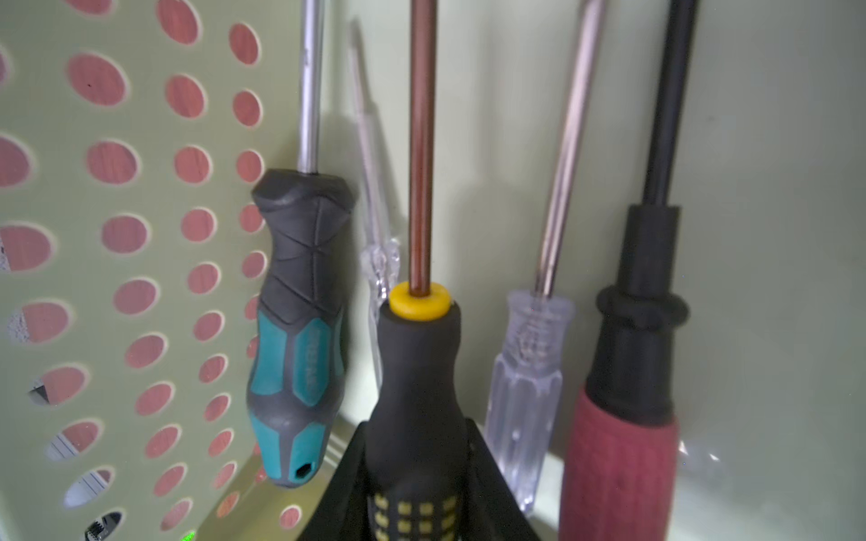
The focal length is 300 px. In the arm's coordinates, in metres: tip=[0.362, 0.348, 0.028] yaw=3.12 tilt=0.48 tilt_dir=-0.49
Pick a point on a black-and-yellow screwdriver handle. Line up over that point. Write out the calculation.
Black-and-yellow screwdriver handle: at (416, 459)
Going straight down, the gripper lands at: (424, 440)
Offset right in the image ≈ 0.009 m, after correcting for the viewing angle (in raw pixels, the point is left of the landing spot)
Offset up in the image ≈ 0.018 m, after correcting for the viewing angle (in raw pixels, the point is below the landing spot)
Image right, in the arm's axes = (cos(yaw), sin(yaw)) = (cos(3.12), sin(3.12)) = (-1.000, 0.022)
Image up, in the arm's axes = (-sin(yaw), cos(yaw)) = (-0.022, -1.000)
Move = offset right × image right + offset up × image up = 0.009 × (-1.000, 0.022) + 0.018 × (-0.022, -1.000) = (-0.009, -0.018) m
Target = tip + move = (0.362, 0.348) + (-0.009, -0.018) = (0.353, 0.330) m
Length of the move = √((-0.009)² + (-0.018)²) = 0.02012 m
Already lined up (within 0.02 m)? 0.02012 ≥ 0.02, so no
